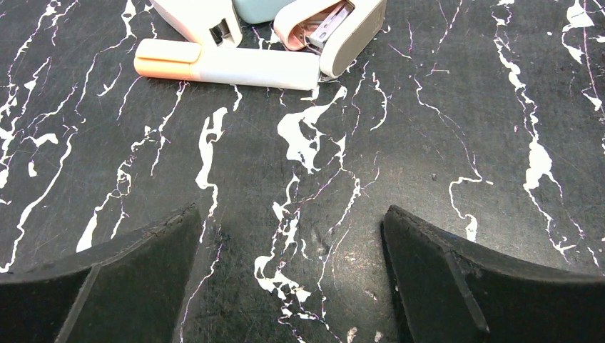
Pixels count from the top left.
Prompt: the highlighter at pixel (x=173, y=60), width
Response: Roughly 2.1 centimeters

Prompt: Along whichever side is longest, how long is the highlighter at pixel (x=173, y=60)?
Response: Roughly 11.5 centimeters

